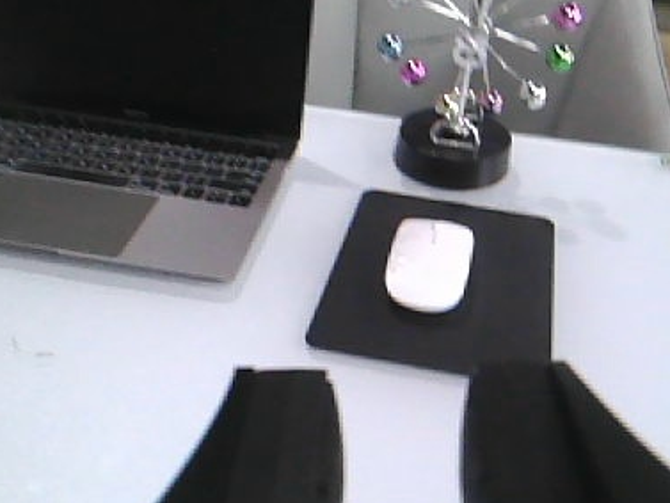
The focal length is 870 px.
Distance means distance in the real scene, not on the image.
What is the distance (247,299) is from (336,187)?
0.166 metres

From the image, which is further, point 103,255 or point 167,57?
point 167,57

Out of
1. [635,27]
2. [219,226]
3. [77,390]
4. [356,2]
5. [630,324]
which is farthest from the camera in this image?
[356,2]

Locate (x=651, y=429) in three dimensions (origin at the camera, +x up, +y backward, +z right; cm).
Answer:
(-11.0, -54.3, 19.6)

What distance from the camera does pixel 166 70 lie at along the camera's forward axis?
776mm

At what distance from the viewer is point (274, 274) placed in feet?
2.111

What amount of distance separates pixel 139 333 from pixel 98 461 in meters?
0.105

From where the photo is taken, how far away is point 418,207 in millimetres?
726

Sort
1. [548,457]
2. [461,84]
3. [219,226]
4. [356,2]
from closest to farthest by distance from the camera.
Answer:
[548,457] → [219,226] → [461,84] → [356,2]

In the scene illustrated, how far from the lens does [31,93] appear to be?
0.810 metres

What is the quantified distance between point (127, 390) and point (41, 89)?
1.231 ft

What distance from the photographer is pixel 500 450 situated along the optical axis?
9.6cm

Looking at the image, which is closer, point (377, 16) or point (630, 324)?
point (630, 324)

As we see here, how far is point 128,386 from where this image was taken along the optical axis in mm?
548

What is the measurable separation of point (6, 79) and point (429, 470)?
0.541 m

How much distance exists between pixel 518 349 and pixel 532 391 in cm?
49.7

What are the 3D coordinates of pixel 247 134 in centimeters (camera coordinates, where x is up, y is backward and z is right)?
(10.6, -78.7, -7.8)

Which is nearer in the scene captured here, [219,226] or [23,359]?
[23,359]

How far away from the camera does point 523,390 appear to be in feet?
0.353

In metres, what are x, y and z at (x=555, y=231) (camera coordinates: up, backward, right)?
(0.016, -0.711, 0.181)

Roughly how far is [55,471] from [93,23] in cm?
42.4

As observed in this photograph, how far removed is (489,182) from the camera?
76.1 centimetres

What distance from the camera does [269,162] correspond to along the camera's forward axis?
75.4cm
